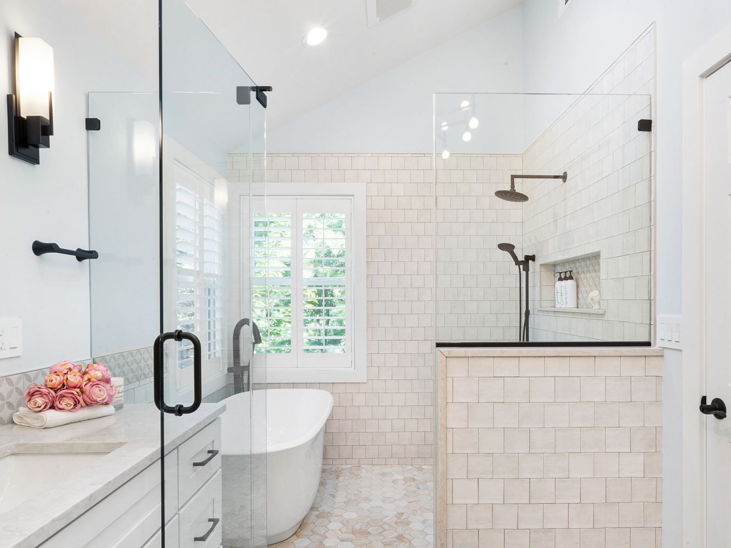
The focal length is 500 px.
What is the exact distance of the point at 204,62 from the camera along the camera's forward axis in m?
1.58

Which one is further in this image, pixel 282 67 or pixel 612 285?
pixel 282 67

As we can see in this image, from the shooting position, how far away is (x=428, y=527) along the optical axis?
2.70 m

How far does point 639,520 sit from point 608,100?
177cm

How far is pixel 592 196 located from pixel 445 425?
1.17 meters

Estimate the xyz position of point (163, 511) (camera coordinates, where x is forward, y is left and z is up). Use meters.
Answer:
(1.21, 0.49, -0.58)

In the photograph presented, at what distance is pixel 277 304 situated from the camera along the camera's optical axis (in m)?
3.95

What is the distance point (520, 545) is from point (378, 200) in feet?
8.64

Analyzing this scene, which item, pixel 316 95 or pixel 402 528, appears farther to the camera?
pixel 316 95

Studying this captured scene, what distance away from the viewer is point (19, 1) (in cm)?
176

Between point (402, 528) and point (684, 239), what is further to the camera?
point (402, 528)

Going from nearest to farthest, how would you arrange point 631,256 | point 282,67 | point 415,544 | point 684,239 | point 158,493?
1. point 158,493
2. point 684,239
3. point 631,256
4. point 415,544
5. point 282,67

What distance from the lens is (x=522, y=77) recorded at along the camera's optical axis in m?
3.90

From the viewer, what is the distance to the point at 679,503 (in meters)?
1.81

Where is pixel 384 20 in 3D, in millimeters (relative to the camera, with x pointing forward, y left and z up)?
(3174, -122, 1557)

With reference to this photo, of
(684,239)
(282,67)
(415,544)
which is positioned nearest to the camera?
(684,239)

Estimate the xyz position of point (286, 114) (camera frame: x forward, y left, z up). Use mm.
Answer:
(3809, 578, 1177)

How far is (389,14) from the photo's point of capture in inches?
123

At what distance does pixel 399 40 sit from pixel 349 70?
15.7 inches

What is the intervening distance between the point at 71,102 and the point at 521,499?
7.80 feet

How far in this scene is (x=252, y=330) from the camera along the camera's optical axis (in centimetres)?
204

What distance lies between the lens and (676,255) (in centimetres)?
183

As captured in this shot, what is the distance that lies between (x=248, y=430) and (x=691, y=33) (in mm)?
2180
